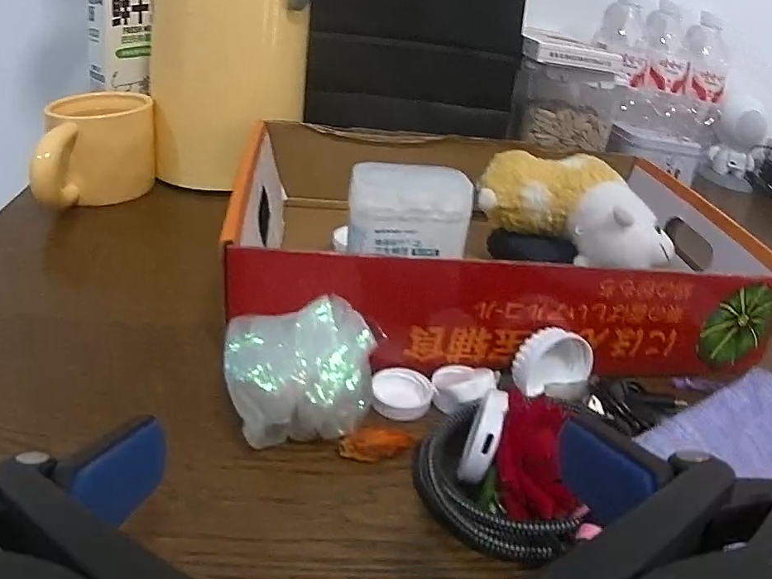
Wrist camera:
width (the iridescent plastic bag) ... 5.6 centimetres.
the yellow mug at [95, 150] to the iridescent plastic bag at [297, 371] dist ... 31.7 centimetres.
